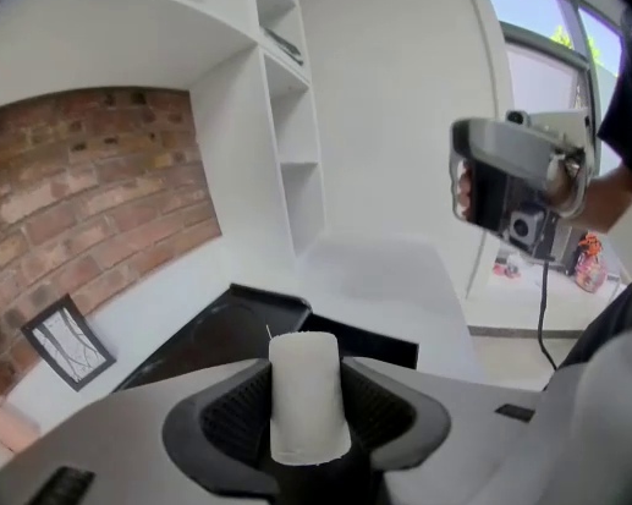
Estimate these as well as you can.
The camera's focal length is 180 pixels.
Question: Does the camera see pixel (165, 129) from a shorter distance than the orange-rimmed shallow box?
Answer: no orange-rimmed shallow box visible

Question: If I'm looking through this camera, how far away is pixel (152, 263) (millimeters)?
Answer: 383

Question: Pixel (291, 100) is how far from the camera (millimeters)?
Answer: 525

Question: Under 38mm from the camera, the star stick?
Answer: not in view

